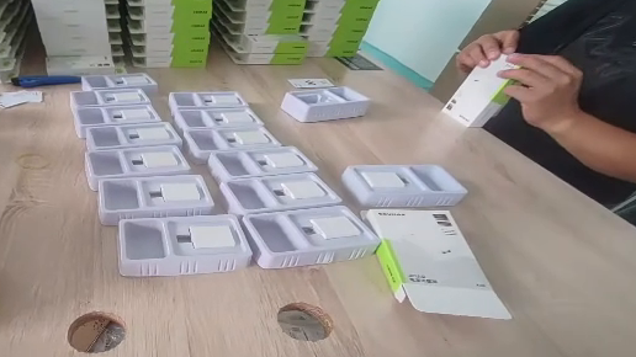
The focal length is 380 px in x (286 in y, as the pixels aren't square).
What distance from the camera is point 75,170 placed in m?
0.501

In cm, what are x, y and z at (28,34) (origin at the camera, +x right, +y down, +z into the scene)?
(-72.6, -50.7, 92.9)

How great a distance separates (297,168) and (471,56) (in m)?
0.489

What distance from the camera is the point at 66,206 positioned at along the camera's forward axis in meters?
0.422

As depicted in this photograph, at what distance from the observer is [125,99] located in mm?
696

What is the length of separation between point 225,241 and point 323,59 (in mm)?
937

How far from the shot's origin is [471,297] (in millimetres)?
417

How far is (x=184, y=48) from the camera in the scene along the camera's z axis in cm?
92.7

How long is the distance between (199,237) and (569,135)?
0.708 metres

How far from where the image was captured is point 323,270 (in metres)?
0.440

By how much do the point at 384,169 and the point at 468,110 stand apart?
14.18 inches

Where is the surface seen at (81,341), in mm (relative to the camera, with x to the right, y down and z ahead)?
(-200, 189, 268)

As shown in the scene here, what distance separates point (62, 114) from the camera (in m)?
0.644

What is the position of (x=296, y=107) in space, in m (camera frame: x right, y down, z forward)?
(-0.046, -0.170, 0.800)

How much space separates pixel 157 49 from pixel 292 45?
331mm

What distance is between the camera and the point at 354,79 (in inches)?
43.59

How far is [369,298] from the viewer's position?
16.56 inches
